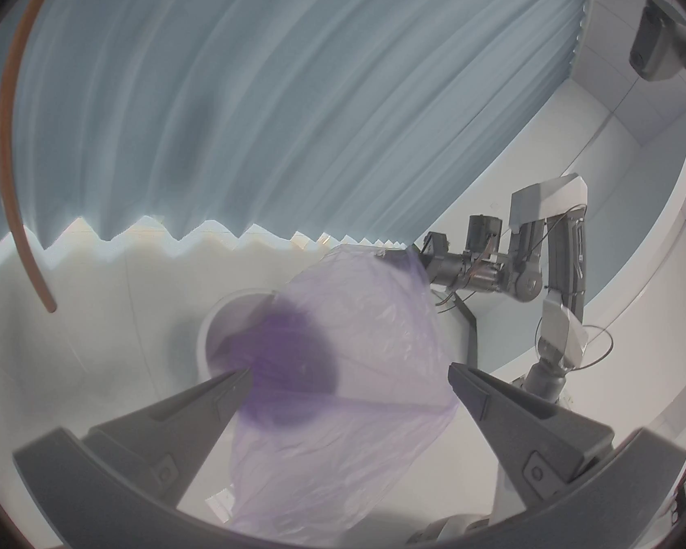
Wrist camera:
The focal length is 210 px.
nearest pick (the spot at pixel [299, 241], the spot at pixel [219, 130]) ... spot at pixel [219, 130]
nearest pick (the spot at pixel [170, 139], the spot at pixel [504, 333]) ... spot at pixel [170, 139]
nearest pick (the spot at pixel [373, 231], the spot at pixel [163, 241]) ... spot at pixel [163, 241]
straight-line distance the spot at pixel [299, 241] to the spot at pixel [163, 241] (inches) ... 22.5
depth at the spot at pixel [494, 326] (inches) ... 55.9
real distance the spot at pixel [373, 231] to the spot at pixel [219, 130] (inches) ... 42.5
